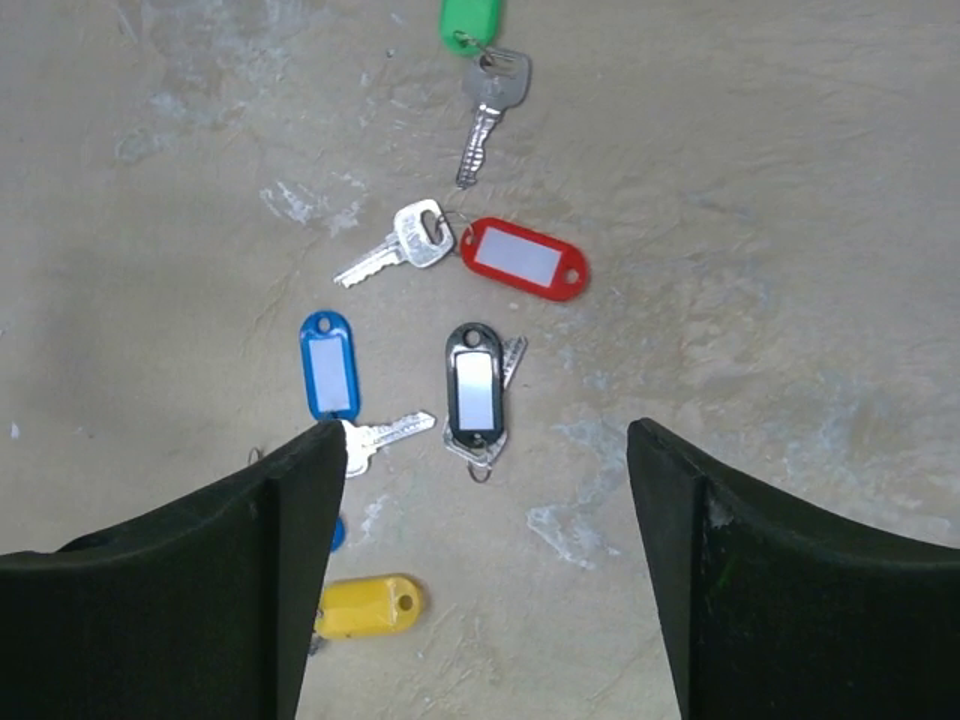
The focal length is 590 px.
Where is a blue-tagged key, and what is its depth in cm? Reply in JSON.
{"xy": [324, 333], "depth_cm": 24.2}
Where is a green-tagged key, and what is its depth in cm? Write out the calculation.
Location: (465, 41)
Edges: (440, 27), (497, 27)
Size in pixels = 497 - 440 = 57 px
Actual size ~ 2.2 cm
Distance = focal length * actual size / size in pixels = 590 * 2.2 / 57 = 22.8 cm
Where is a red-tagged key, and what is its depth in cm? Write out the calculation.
Location: (501, 251)
Edges: (464, 237), (587, 282)
Size in pixels = sqrt((587 - 464)**2 + (282 - 237)**2) = 131 px
Actual size ~ 4.9 cm
Distance = focal length * actual size / size in pixels = 590 * 4.9 / 131 = 22.1 cm
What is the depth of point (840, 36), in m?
0.196
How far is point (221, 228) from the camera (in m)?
0.250
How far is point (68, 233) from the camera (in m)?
0.266
